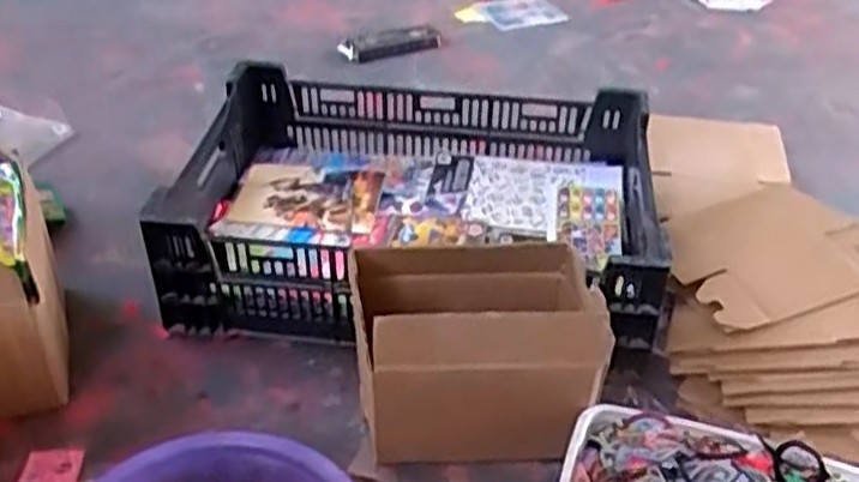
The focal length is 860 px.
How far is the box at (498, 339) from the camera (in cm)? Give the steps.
Edges: (355, 346), (614, 346)
Actual size: about 27.0 cm
Size in the image = 614 - 355 = 259 px
Distance = focal length * actual size / size in the image = 860 * 27.0 / 259 = 89.7 cm
